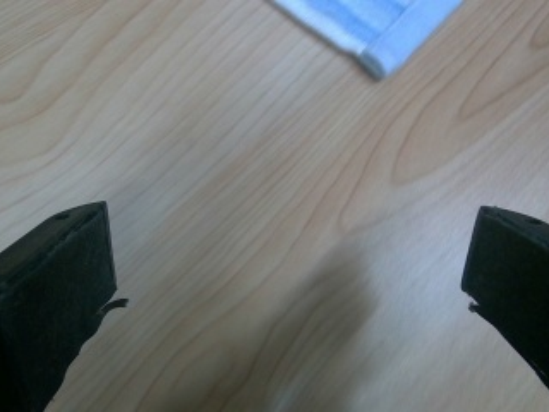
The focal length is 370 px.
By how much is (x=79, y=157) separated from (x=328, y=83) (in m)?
0.098

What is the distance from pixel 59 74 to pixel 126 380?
113 mm

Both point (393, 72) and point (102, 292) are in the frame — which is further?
point (393, 72)

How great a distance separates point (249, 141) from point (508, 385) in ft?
0.395

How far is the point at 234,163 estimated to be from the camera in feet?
0.445

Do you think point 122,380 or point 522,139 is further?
point 522,139

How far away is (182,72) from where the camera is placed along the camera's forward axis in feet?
0.468

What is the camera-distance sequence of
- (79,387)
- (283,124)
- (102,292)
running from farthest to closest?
(283,124) → (79,387) → (102,292)

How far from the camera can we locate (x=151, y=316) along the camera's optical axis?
0.120 meters

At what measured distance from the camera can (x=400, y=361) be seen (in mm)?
125

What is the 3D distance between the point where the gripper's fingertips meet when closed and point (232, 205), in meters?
0.027

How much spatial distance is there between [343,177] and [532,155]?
76 mm

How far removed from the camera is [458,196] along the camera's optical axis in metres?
0.141

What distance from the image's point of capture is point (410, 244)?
13.5 centimetres

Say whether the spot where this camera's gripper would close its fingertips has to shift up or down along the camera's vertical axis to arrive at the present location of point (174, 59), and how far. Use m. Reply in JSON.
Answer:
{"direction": "up", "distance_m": 0.065}

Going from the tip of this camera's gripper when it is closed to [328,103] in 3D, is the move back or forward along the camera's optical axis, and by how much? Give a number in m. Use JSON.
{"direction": "forward", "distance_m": 0.032}

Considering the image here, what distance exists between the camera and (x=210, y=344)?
0.393 feet

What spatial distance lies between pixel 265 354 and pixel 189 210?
5.5 cm

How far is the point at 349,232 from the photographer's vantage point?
13.4 cm

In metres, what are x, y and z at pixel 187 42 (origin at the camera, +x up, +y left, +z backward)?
(0.065, 0.035, -0.146)

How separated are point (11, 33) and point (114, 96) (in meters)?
0.051

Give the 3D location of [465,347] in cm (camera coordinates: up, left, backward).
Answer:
(-4.8, -6.4, -12.8)

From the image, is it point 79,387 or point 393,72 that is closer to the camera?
point 79,387

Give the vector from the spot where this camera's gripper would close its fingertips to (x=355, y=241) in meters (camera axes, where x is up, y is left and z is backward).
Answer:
(-0.005, -0.025, -0.019)

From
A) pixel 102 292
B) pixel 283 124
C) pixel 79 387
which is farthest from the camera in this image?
pixel 283 124

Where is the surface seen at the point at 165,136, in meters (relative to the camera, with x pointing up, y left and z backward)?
(0.026, 0.040, -0.136)

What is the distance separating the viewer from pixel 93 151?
131 millimetres
